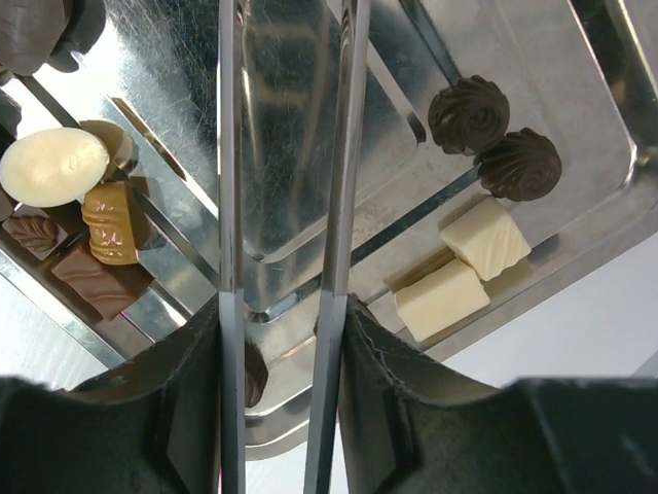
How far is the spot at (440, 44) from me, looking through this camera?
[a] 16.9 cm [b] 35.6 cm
a
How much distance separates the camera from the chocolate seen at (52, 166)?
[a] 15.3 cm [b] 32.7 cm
a
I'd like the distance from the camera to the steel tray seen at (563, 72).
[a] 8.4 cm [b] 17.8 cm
b
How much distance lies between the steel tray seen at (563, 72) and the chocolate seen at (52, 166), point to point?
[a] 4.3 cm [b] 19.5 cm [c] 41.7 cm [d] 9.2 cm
b
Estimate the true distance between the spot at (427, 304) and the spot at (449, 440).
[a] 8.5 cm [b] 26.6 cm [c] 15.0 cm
c
